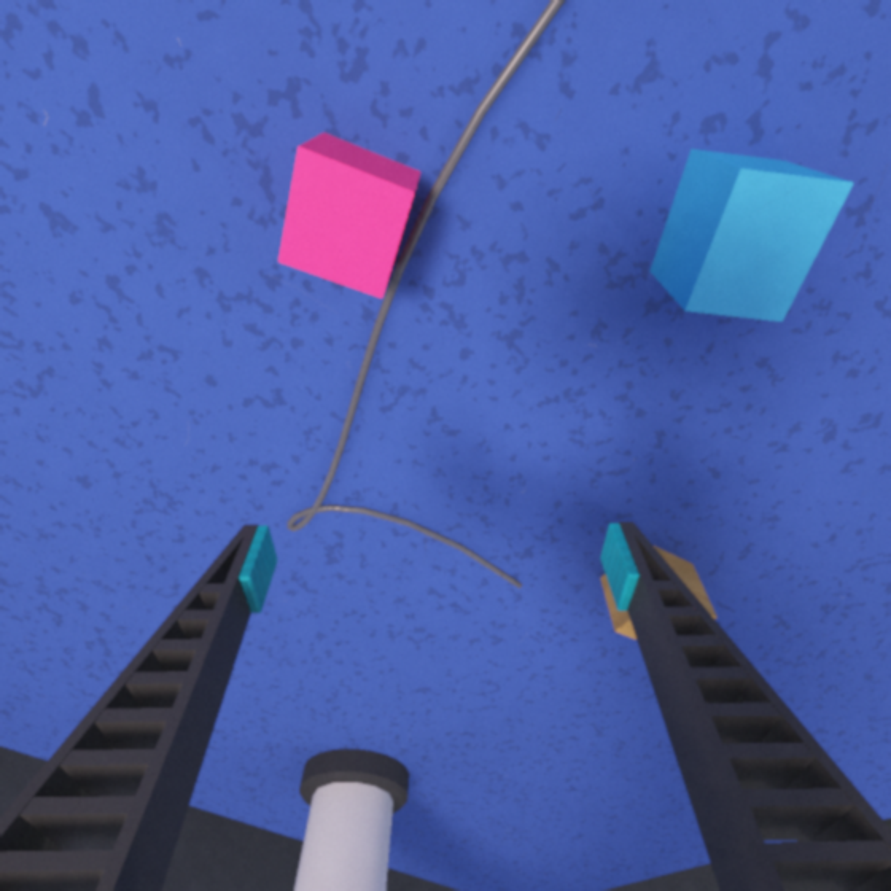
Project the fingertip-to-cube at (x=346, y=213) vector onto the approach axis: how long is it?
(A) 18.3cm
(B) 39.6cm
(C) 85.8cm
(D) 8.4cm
D
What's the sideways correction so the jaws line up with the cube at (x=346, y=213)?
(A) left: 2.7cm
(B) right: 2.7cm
A
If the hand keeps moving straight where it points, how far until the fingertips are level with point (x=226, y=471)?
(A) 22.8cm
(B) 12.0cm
B
